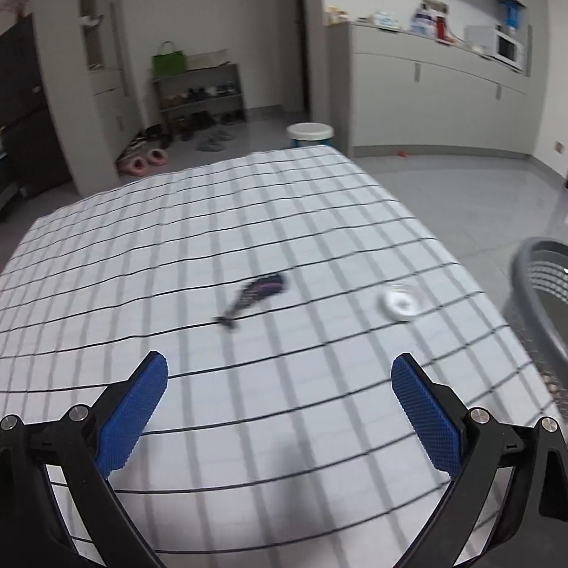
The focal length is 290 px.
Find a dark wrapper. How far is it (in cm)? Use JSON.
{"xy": [254, 292], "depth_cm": 25.7}
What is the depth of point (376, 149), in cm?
152.5
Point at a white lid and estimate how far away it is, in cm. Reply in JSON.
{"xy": [402, 301], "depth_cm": 24.4}
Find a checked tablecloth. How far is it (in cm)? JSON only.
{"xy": [196, 253], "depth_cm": 31.8}
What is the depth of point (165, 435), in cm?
17.3
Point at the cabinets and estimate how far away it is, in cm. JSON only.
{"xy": [433, 100], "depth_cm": 131.7}
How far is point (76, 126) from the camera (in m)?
1.296
